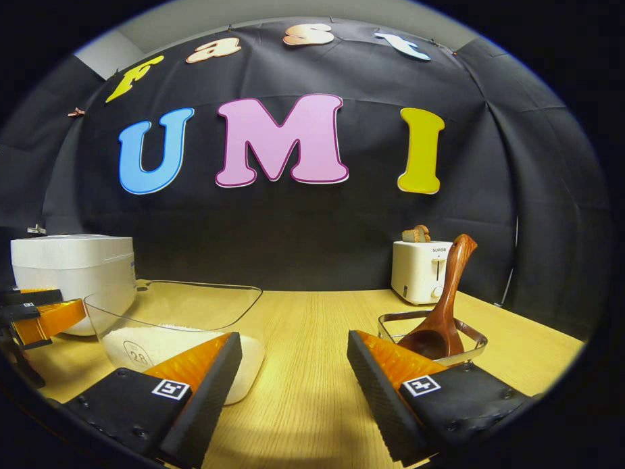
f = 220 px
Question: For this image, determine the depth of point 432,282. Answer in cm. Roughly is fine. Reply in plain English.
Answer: It's 44 cm away.

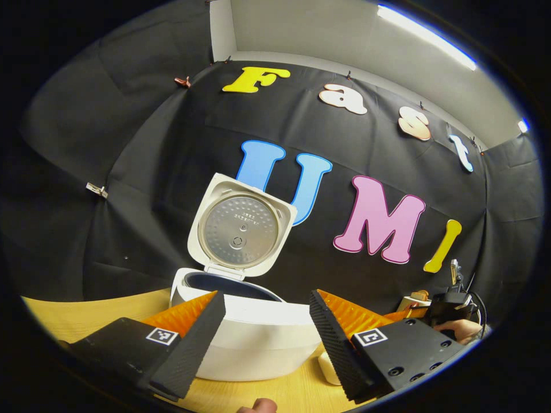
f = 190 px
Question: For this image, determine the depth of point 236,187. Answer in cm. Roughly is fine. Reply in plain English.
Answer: It's 42 cm away.

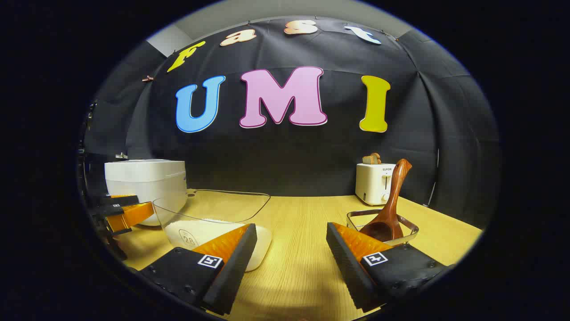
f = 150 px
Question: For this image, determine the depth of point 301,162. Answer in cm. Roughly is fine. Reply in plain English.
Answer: It's 59 cm away.

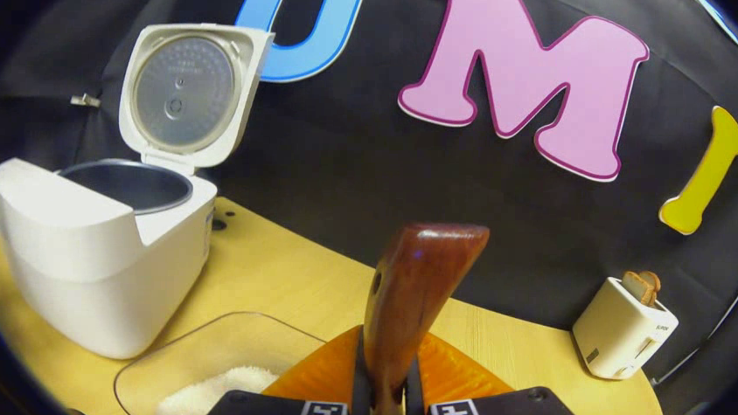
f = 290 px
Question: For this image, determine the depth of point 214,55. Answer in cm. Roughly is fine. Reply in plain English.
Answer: It's 28 cm away.

